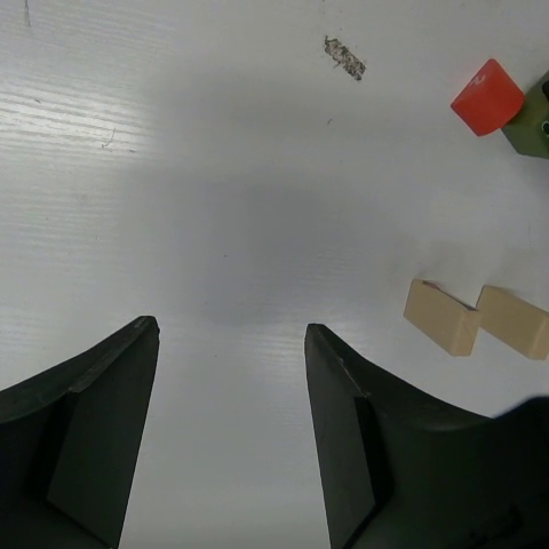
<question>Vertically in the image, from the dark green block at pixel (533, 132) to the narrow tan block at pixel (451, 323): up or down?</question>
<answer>down</answer>
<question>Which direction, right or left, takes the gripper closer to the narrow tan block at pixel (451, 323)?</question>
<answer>right</answer>
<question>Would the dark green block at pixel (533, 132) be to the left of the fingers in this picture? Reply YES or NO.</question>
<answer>NO</answer>
